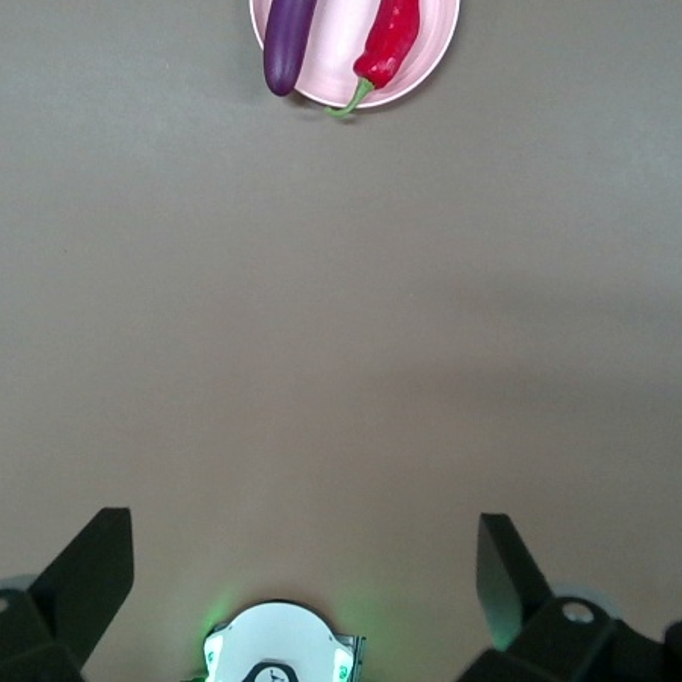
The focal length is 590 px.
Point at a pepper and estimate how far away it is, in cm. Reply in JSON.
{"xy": [393, 34], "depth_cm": 54.3}
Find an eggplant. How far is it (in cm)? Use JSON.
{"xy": [288, 37], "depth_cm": 52.5}
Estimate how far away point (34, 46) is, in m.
0.585
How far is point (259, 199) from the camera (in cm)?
62.0
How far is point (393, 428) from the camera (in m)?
0.680
